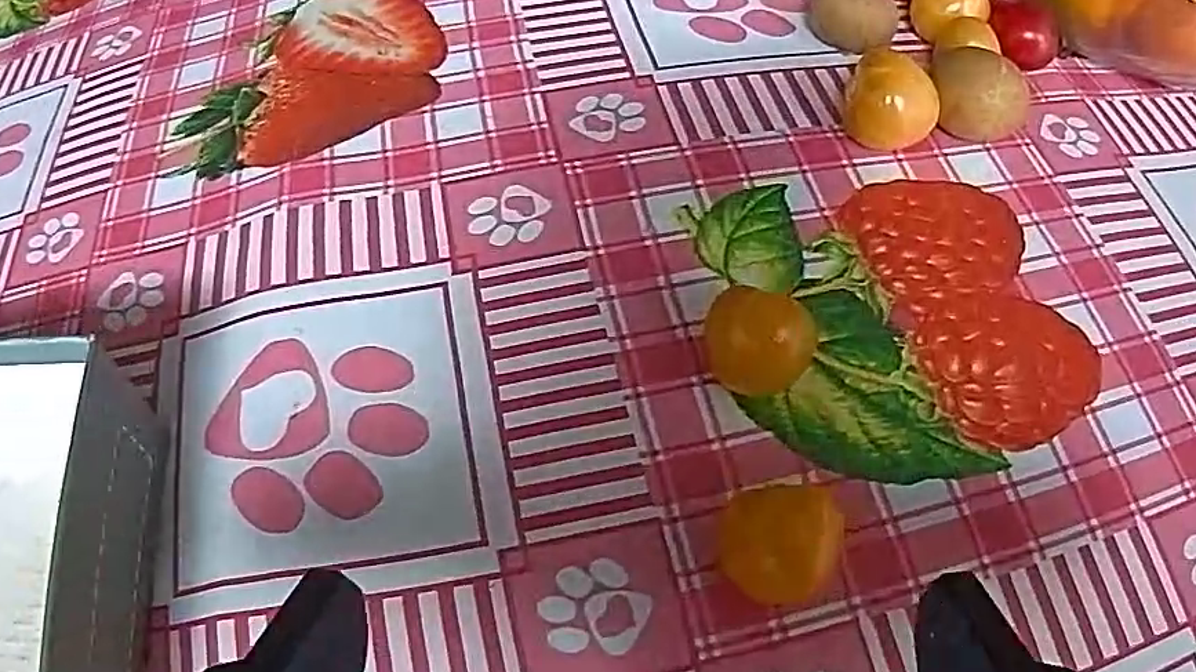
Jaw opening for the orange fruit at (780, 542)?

2 cm

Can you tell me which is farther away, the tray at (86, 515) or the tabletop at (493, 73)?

the tabletop

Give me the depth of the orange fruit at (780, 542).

13 cm

